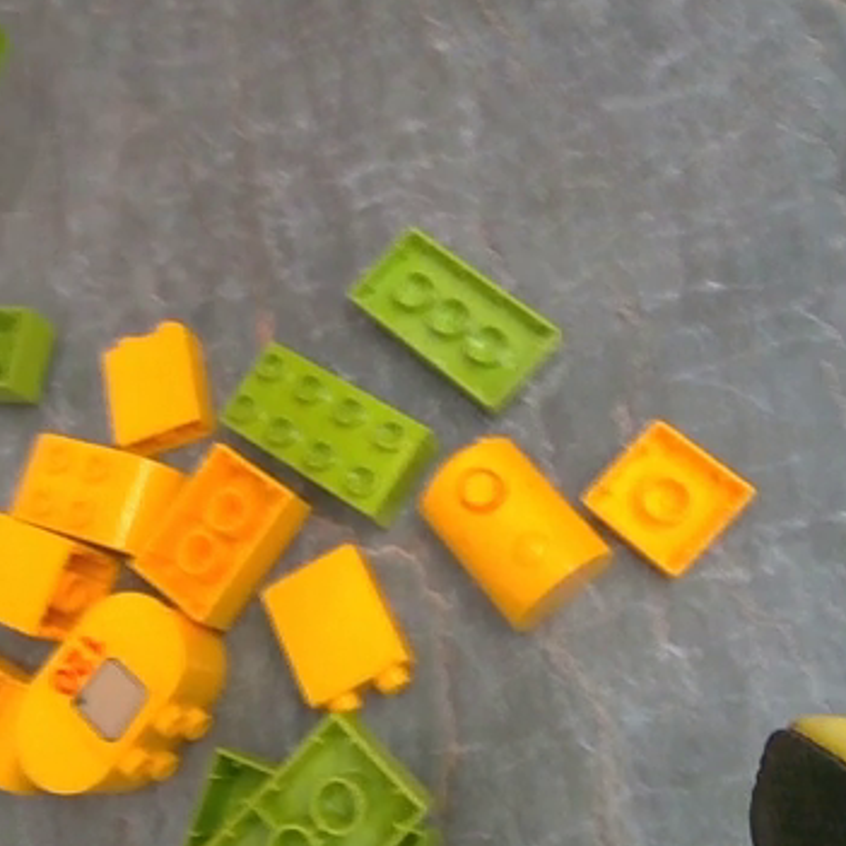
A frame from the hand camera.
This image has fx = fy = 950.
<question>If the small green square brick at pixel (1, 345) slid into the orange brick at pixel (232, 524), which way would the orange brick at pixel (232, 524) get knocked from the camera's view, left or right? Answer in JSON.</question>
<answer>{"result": "right"}</answer>
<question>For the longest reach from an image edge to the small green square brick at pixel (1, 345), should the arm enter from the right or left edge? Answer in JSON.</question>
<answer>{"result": "right"}</answer>
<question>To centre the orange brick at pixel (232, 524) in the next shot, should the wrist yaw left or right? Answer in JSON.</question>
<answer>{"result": "left"}</answer>
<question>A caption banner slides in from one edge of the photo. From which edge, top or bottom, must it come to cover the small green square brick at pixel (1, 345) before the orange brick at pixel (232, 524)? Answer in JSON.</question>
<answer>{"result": "top"}</answer>
